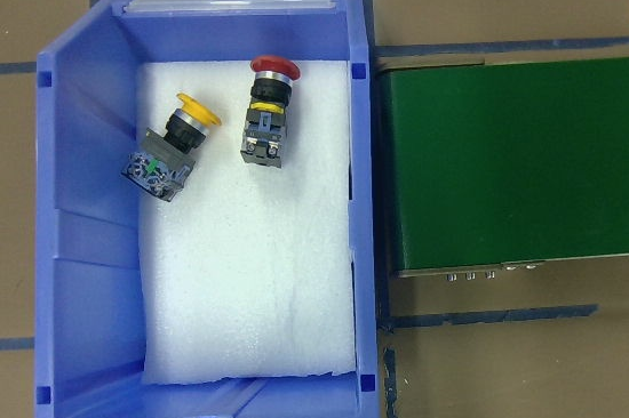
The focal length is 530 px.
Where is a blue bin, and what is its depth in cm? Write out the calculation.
Position in the image: (93, 399)
Edges: (37, 220), (371, 210)
Apparent size = √((371 − 37)² + (220 − 210)²) = 334 px
Actual size ≈ 20.6 cm
Distance = focal length × actual size / apparent size = 530 × 20.6 / 334 = 32.7 cm
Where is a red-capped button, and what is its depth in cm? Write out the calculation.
Position in the image: (268, 62)
Edges: (252, 60), (299, 70)
Apparent size = √((299 − 252)² + (70 − 60)²) = 48 px
Actual size ≈ 3.6 cm
Distance = focal length × actual size / apparent size = 530 × 3.6 / 48 = 39.8 cm
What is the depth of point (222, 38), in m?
0.417
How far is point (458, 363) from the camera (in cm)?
45.0
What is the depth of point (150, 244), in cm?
41.3
